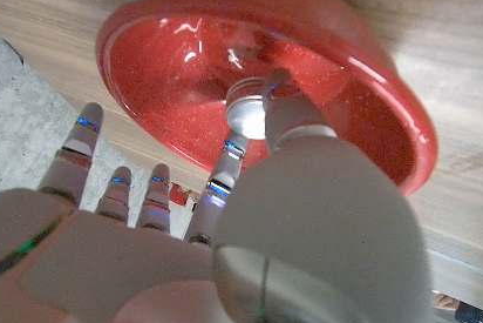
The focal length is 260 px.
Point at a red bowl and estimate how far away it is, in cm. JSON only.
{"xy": [249, 21], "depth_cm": 6.9}
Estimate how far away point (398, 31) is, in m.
0.110
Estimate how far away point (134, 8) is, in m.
0.084
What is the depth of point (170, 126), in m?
0.193
